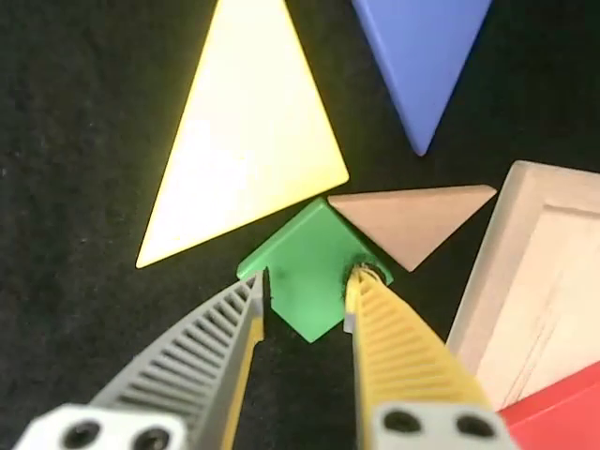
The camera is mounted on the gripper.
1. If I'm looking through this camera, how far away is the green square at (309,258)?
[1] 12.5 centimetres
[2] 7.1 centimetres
1
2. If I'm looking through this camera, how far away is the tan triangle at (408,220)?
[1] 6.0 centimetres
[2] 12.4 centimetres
2
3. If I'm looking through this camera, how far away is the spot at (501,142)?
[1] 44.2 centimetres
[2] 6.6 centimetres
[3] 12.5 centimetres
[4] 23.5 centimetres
3
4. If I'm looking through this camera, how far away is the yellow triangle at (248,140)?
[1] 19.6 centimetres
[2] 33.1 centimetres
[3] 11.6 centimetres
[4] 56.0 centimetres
3
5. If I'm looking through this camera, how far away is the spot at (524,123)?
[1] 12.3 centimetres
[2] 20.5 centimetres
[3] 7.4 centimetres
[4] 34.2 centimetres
1
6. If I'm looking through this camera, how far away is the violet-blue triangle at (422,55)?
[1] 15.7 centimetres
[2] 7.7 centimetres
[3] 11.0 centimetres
3
